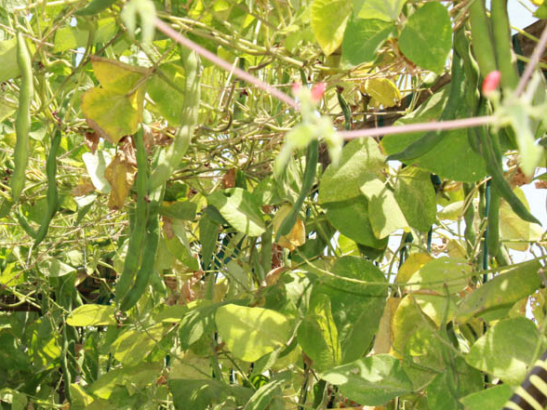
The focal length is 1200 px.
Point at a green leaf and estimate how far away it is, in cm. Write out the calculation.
Pixel: (353, 303)
Endpoints: (352, 257), (355, 359)
Apparent size = √((355 − 352)² + (359 − 257)²) = 102 px
Actual size ≈ 10.7 cm
Depth = focal length × actual size ÷ apparent size = 1200 × 10.7 ÷ 102 = 125.9 cm
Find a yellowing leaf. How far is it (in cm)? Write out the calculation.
Pixel: (114, 99)
Endpoints: (112, 141), (117, 61)
Apparent size = √((117 − 112)² + (141 − 61)²) = 80 px
Actual size ≈ 8.3 cm
Depth = focal length × actual size ÷ apparent size = 1200 × 8.3 ÷ 80 = 124.5 cm
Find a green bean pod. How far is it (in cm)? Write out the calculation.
Pixel: (136, 221)
Endpoints: (123, 297), (141, 128)
Apparent size = √((141 − 123)² + (297 − 128)²) = 170 px
Actual size ≈ 19.1 cm
Depth = focal length × actual size ÷ apparent size = 1200 × 19.1 ÷ 170 = 134.8 cm
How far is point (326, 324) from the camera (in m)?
1.236
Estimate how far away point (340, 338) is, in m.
1.243
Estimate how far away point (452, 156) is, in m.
1.105
